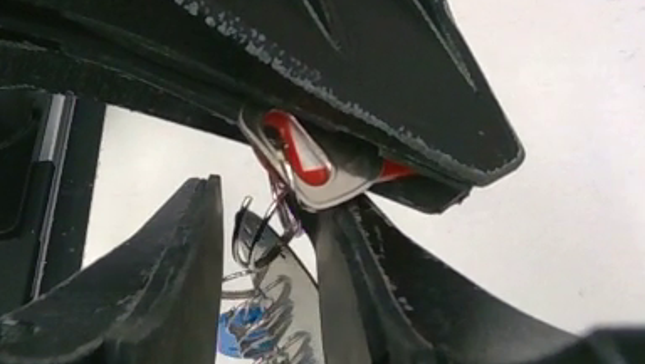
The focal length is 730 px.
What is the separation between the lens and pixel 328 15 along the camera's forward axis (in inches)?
4.80

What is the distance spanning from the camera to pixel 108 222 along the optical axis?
19.47 inches

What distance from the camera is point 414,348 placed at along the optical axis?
67 mm

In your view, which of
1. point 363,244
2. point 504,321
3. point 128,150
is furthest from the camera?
point 128,150

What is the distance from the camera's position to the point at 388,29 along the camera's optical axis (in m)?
0.130

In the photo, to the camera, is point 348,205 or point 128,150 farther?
point 128,150

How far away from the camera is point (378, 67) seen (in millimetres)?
126

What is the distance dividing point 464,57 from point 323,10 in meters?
0.030

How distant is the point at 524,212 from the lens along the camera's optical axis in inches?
19.08

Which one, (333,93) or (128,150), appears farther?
(128,150)

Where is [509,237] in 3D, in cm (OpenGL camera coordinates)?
(11.5, -3.3, -47.5)

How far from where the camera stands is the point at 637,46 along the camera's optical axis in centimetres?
56.1

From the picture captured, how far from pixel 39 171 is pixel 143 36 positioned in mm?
452

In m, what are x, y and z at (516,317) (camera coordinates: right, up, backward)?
(0.020, -0.014, -0.082)

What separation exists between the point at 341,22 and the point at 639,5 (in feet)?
1.755

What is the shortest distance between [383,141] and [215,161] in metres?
0.403

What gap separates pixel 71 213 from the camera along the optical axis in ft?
1.656

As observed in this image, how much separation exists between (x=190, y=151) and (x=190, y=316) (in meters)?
0.436

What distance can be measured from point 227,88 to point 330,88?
18 millimetres

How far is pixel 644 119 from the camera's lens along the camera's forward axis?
1.709ft

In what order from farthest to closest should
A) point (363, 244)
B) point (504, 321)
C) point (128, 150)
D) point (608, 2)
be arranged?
point (608, 2)
point (128, 150)
point (363, 244)
point (504, 321)

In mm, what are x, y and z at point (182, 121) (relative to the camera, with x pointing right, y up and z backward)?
(-27, 12, -134)
